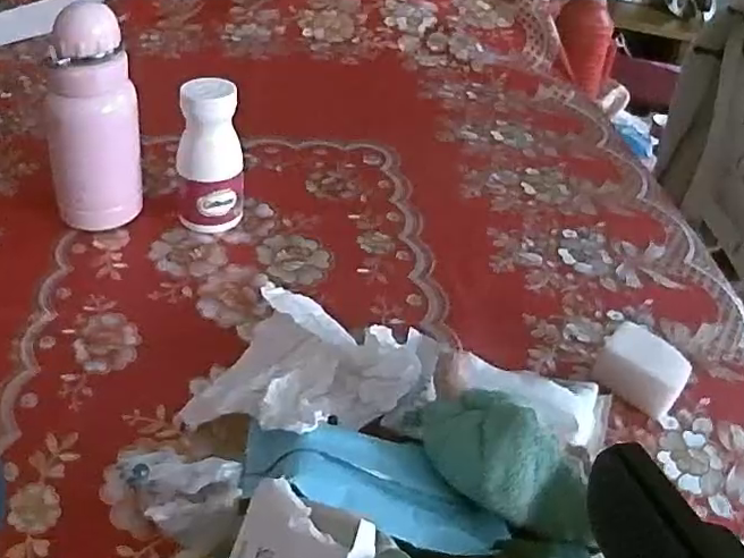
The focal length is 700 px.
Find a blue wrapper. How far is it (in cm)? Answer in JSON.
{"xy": [375, 481], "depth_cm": 30.2}
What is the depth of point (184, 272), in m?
0.48
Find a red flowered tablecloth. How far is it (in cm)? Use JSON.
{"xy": [419, 154], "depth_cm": 64.1}
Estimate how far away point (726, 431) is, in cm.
38.1
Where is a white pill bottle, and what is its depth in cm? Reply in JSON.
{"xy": [209, 160], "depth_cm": 48.8}
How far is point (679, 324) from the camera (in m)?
0.47
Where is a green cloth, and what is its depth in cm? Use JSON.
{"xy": [492, 441], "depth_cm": 30.0}
